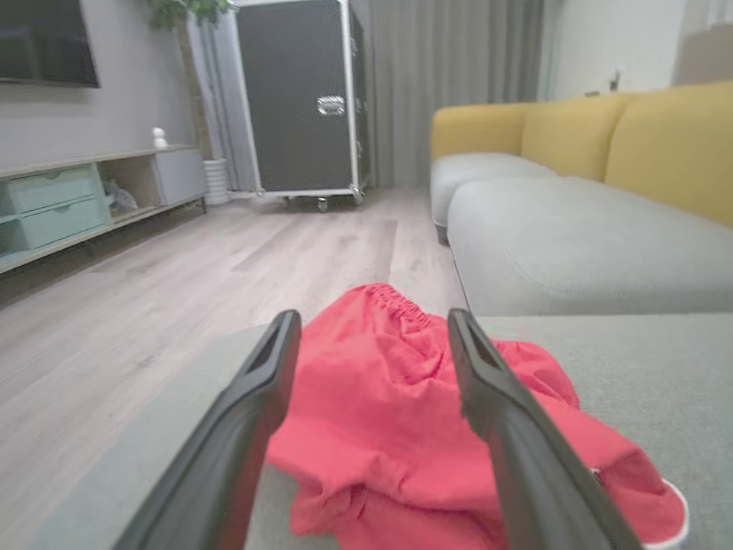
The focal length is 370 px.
Between the point at (401,198) and the point at (211,235), the object deeper in the scene is the point at (401,198).
A string stretched from the point at (27,189) to the point at (626,195) would measure 2.17 m.
For the point at (121,160) versus the point at (506,430), closer to the camera is the point at (506,430).
The camera is separated from the point at (212,389) by 0.35 m.
As far as I can tell, the point at (27,189) is 1.49 m from the camera.
